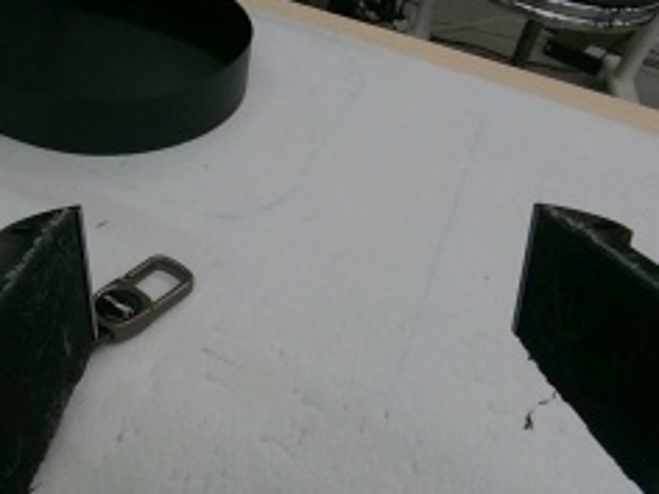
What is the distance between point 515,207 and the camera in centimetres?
30.2

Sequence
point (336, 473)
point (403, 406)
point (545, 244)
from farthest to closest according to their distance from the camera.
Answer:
1. point (403, 406)
2. point (336, 473)
3. point (545, 244)

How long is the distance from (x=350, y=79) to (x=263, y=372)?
0.708 ft

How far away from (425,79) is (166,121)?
0.174 meters

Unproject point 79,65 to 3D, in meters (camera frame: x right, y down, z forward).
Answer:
(-0.139, -0.101, 0.328)

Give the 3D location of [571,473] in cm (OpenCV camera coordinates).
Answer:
(7.7, 7.3, 20.3)

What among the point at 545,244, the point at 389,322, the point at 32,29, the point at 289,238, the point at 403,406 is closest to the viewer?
the point at 545,244

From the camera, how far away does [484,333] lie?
0.240 m

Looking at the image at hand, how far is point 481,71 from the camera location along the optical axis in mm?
413

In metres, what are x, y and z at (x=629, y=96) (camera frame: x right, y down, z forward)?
(0.786, -0.397, 1.728)

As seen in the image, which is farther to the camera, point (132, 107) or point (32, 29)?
point (32, 29)

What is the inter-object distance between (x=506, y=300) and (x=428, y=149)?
0.103 metres

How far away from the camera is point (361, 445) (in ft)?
0.638

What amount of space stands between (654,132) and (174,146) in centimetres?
28.2

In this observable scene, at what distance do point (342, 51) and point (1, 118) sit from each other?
0.688 feet

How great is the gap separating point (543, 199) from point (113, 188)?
204 mm

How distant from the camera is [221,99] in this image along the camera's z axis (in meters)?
0.299

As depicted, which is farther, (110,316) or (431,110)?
(431,110)

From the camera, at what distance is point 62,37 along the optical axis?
0.346 metres

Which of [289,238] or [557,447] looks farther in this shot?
[289,238]

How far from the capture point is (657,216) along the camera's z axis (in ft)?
1.036

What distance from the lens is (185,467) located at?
0.579 feet

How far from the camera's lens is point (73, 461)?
0.170m
